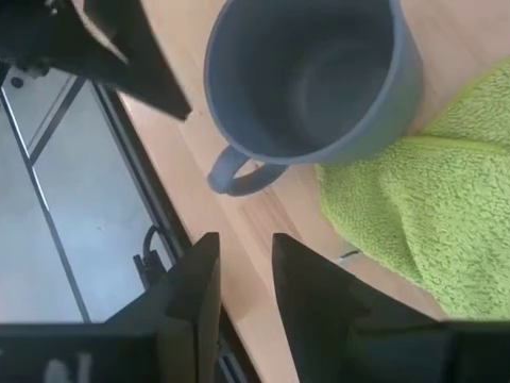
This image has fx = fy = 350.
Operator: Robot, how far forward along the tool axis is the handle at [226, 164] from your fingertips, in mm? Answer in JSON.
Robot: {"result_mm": 79}
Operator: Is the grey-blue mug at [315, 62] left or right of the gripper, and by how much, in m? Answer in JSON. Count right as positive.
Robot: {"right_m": 0.052}
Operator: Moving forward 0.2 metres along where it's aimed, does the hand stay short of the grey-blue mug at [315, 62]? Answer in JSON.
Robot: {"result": false}
